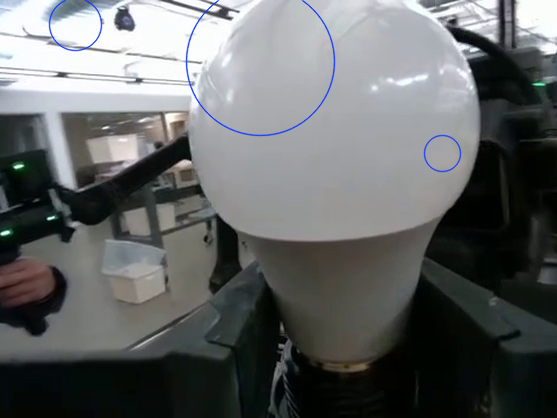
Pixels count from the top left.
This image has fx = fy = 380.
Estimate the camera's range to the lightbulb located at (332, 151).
2.3 inches
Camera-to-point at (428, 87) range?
2.3 inches
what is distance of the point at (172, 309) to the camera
104.1 inches
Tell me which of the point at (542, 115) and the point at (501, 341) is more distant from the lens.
The point at (542, 115)
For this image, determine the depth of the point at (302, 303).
3.0 inches
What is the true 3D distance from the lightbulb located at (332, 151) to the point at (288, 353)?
2.1 inches
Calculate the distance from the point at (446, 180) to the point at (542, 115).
4.6 inches
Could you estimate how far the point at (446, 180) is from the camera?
2.4 inches
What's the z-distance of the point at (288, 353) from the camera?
3.5 inches
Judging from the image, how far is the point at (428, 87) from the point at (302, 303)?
1.8 inches
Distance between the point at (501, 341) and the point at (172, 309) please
109.5 inches
